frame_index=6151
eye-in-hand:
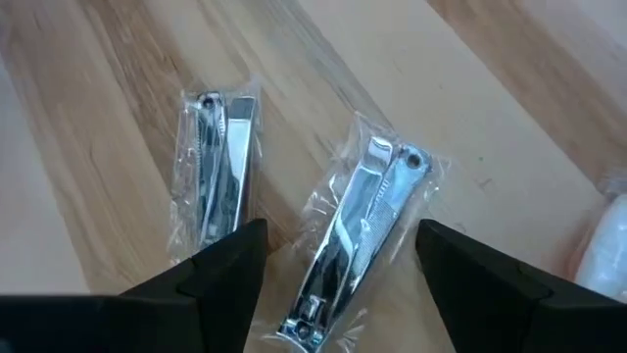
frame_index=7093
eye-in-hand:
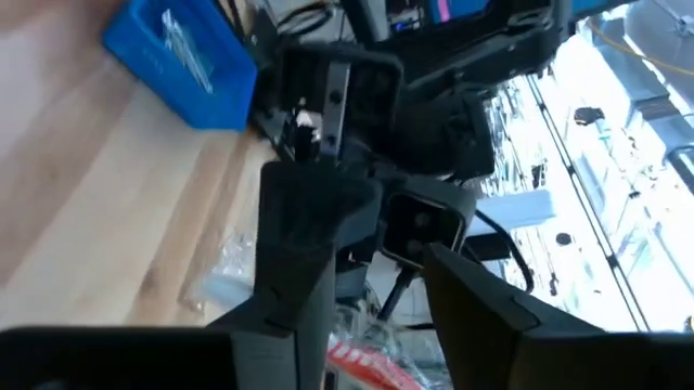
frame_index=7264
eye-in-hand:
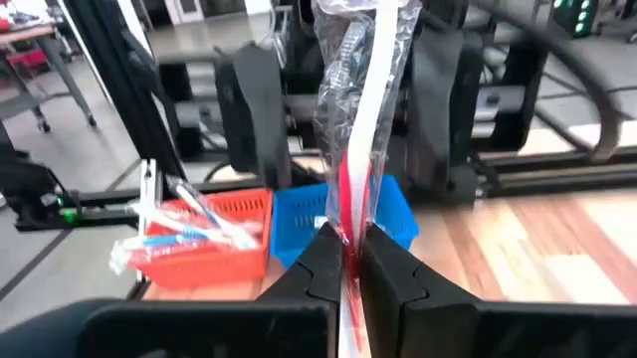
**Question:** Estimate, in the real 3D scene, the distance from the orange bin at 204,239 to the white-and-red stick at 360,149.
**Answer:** My estimate is 32.1 centimeters.

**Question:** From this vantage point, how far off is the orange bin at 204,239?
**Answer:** It's 37.0 centimeters away.

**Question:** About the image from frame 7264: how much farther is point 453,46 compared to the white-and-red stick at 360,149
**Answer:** It's 2.9 centimeters deeper.

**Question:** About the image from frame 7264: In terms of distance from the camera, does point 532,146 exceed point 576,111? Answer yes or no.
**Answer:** No.

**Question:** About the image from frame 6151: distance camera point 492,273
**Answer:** About 6.9 centimeters from the camera.

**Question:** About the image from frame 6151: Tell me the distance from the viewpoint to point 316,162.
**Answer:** Around 11.3 centimeters.

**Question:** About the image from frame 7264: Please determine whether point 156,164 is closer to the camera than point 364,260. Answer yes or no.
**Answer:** No.

